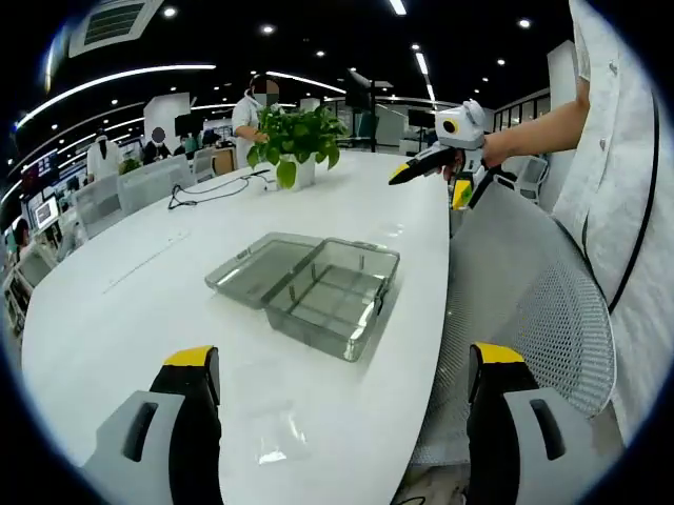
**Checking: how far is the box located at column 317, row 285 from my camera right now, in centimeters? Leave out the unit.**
31.1

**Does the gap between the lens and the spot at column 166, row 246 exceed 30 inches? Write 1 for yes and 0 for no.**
0

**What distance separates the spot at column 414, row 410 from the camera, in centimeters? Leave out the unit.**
15.6

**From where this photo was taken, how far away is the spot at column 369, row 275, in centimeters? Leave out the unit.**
33.0

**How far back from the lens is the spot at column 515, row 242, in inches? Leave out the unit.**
9.1

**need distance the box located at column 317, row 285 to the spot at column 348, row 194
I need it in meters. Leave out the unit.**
0.445

